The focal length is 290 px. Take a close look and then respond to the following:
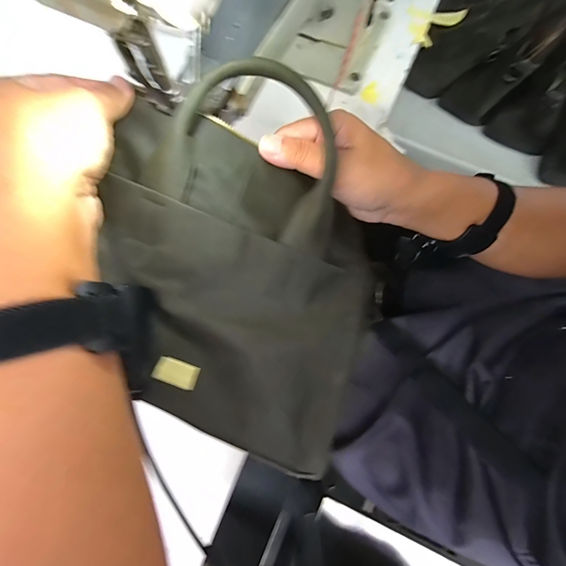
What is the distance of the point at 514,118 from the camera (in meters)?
0.578

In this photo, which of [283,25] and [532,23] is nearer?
[283,25]

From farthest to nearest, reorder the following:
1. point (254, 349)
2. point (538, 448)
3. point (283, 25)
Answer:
point (538, 448) > point (283, 25) > point (254, 349)

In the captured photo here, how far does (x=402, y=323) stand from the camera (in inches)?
17.85

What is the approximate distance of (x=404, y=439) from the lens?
14.72 inches

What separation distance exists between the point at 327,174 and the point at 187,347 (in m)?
0.158

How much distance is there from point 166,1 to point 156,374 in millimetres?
195

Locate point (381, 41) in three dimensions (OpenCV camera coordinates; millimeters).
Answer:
(142, -350, 426)

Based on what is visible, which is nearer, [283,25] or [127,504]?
[127,504]

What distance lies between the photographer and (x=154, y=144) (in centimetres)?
21.3

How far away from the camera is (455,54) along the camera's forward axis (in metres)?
0.523

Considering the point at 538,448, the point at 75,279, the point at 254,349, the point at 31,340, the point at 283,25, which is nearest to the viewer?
the point at 31,340

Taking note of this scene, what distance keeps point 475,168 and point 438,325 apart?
411 millimetres

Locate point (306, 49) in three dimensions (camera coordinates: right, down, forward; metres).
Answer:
(0.030, -0.297, 0.373)

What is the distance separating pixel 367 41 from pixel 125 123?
1.275 feet

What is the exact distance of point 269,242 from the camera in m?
0.215

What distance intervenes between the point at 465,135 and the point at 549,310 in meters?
0.446

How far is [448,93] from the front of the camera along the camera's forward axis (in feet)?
1.997

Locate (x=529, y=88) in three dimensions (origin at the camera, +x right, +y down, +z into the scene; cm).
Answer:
(43.2, -34.1, 51.5)

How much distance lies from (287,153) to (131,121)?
0.379 ft

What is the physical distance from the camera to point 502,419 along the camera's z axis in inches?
13.00

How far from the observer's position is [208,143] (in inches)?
8.47

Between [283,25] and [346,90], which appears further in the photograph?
[346,90]
